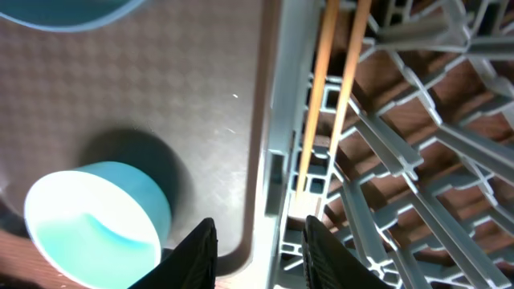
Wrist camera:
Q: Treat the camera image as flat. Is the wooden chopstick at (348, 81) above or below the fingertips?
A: above
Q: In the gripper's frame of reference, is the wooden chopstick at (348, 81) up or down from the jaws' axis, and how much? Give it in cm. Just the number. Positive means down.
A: -3.8
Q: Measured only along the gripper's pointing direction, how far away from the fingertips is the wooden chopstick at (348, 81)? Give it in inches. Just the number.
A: 3.8
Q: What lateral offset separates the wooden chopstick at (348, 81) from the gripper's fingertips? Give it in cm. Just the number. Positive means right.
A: 6.0
